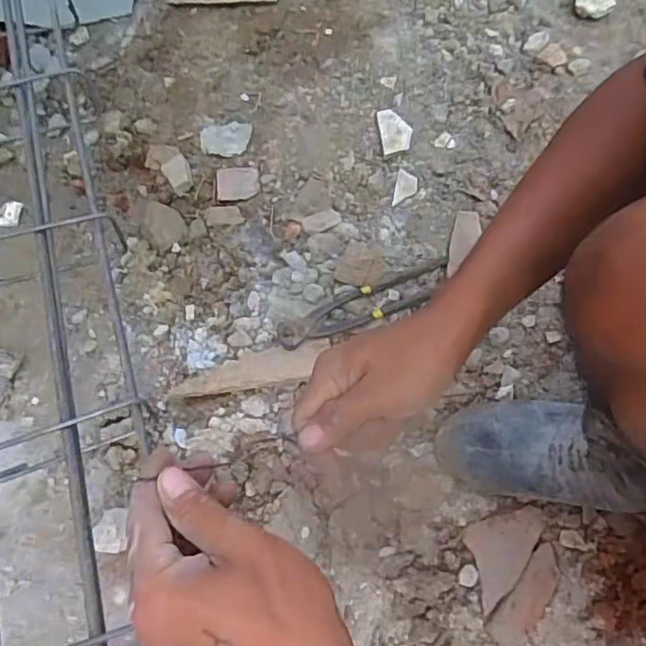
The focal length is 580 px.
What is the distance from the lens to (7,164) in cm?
86.6

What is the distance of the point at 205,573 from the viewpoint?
9.25 inches

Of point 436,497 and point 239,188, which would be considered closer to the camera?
point 436,497

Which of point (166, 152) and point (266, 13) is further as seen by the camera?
point (266, 13)

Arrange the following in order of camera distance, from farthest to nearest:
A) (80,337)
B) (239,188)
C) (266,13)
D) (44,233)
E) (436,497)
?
(266,13) → (239,188) → (80,337) → (436,497) → (44,233)

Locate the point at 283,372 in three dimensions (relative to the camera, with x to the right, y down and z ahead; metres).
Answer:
(-0.044, 0.055, 0.650)

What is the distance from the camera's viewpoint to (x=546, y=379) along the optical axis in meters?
0.641

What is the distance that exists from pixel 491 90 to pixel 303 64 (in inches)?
11.09

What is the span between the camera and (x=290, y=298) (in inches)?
27.85

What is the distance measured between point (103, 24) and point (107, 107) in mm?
191

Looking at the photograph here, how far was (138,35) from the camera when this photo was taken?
0.959 metres

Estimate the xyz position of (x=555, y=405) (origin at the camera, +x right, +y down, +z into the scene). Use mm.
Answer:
(235, 83, 585)

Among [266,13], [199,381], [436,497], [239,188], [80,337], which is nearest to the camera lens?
[436,497]

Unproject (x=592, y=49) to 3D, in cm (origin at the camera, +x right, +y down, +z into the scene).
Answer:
(41.0, -41.7, 88.0)

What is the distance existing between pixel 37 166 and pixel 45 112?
1.467ft

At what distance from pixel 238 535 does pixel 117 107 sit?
81.3cm

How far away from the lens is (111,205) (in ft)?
2.748

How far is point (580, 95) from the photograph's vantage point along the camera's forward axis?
0.841 m

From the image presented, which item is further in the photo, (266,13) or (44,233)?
(266,13)

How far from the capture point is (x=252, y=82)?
88.7cm

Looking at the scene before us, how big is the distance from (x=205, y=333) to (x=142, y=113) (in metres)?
0.406

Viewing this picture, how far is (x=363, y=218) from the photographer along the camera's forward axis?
764mm

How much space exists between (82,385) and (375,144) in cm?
49.8
